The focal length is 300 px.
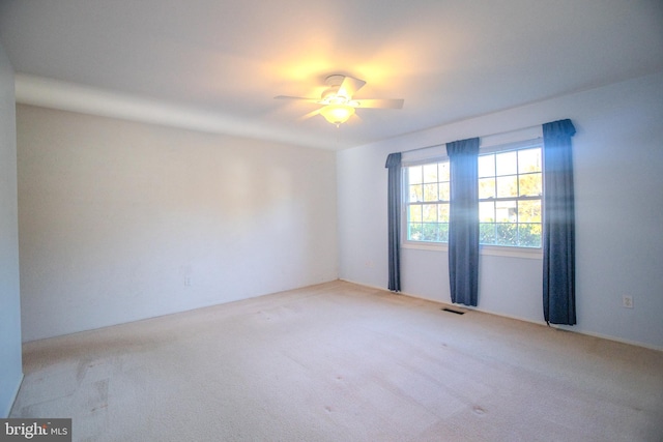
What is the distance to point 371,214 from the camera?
5316mm

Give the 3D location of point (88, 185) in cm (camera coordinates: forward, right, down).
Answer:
(349, -283, -41)

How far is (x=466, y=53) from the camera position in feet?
7.42

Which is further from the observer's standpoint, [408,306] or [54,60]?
[408,306]

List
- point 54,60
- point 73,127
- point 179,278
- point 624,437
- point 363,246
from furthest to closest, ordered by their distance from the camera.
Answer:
point 363,246 → point 179,278 → point 73,127 → point 54,60 → point 624,437

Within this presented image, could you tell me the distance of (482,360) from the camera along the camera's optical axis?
261 cm

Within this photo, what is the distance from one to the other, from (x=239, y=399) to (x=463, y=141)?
12.5ft

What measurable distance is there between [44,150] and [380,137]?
4248 mm

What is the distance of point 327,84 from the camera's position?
2.73 meters

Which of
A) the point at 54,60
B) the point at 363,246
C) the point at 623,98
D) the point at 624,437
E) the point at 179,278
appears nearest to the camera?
the point at 624,437

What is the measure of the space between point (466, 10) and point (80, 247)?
4339 millimetres

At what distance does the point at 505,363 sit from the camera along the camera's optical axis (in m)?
2.55

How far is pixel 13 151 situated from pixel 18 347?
150 cm

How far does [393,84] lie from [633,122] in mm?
2313

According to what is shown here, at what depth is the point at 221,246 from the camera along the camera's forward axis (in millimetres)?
4465

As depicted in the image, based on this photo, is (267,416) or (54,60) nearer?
(267,416)

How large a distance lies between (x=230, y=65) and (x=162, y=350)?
2.69 meters

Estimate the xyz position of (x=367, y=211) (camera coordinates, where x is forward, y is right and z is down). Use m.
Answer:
(5.39, 0.64, -0.17)

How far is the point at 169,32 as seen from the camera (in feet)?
6.50

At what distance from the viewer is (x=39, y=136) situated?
3238 mm

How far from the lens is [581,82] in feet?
9.34

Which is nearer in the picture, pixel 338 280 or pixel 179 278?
pixel 179 278

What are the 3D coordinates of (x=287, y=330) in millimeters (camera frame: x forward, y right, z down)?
(3354, -493, 1229)
